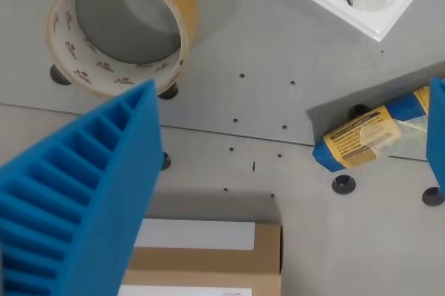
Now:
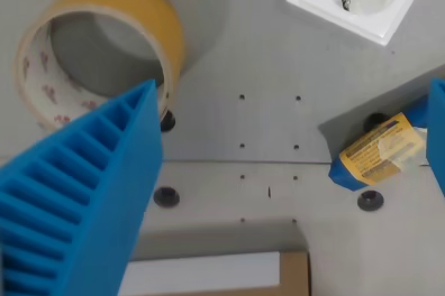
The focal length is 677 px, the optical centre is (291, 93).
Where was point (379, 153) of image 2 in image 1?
[359, 138]
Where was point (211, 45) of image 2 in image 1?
[221, 24]
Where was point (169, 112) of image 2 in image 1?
[175, 84]
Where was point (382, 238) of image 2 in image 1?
[350, 220]
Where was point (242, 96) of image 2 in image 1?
[242, 75]
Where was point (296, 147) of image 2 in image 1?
[284, 127]
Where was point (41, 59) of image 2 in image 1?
[66, 17]
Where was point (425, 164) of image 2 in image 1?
[397, 156]
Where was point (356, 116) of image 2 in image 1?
[342, 105]
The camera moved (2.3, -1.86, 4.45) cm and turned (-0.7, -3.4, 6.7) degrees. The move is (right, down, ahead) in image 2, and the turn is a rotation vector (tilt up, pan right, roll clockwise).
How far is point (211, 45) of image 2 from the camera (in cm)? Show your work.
Match in image 1: (221, 24)
Lens distortion: small
Without the rotation = (221, 24) rotated by (0.7, 3.4, -6.7) degrees = (253, 22)
Shift in x = 253 - 211 = 42 px
Pixels from centre = 253 - 291 = -38 px
Depth = (focal length * move right - pixels from centre * move ahead) / shift = (677 * 2.3 - (-38) * 4.45) / 42 = (1557.1 - (-169.1)) / 42 = 1726.2 / 42 = 41.1 cm
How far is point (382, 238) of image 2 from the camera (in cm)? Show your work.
Match in image 1: (350, 220)
Lens distortion: small
Without the rotation = (350, 220) rotated by (0.7, 3.4, -6.7) degrees = (405, 202)
Shift in y = 202 - 238 = -36 px
Pixels from centre = 202 - 93 = 109 px
Depth = (focal length * move down - pixels from centre * move ahead) / shift = (677 * (-1.86) - 109 * 4.45) / (-36) = (-1259.22 - 485.05) / (-36) = -1744.27 / (-36) = 48.5 cm
